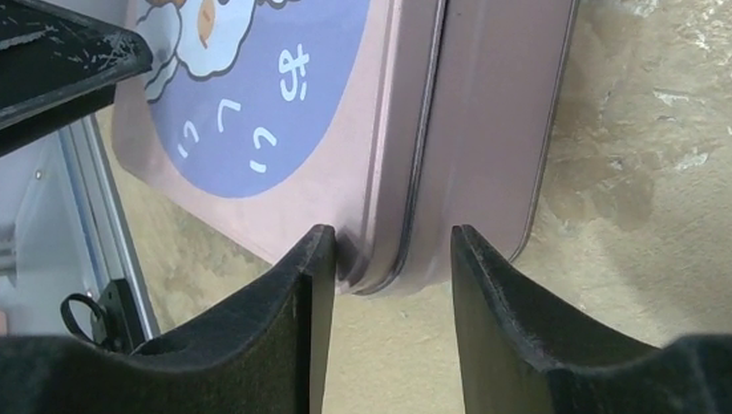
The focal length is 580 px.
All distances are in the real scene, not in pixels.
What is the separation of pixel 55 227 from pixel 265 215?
0.47 meters

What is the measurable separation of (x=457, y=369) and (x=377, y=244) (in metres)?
0.10

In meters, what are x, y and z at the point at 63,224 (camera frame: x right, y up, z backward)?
(-0.277, -0.016, -0.545)

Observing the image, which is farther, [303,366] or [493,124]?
[493,124]

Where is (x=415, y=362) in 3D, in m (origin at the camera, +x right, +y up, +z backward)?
(0.020, -0.062, -0.233)

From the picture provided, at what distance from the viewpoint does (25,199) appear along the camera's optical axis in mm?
638

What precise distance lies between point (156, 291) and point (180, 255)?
51mm

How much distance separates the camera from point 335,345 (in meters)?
0.27

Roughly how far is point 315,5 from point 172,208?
0.27m

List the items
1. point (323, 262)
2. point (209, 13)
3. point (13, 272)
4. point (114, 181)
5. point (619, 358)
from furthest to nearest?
1. point (13, 272)
2. point (114, 181)
3. point (209, 13)
4. point (323, 262)
5. point (619, 358)

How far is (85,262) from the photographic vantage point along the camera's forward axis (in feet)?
1.64

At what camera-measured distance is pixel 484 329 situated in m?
0.09

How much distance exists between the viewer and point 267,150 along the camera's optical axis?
17.4 centimetres

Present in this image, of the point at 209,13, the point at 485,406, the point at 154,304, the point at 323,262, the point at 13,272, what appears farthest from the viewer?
the point at 13,272

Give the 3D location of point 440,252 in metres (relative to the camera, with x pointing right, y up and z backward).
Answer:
(0.020, -0.012, -0.158)

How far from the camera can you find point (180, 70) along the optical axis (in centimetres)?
21.8

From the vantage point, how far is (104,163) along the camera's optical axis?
1.553 feet

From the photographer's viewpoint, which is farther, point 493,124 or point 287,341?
point 493,124

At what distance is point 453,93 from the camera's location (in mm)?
144

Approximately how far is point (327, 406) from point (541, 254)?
143 mm

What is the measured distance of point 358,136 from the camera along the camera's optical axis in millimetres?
143

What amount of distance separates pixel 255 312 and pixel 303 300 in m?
0.01

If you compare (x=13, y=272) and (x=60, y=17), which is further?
(x=13, y=272)
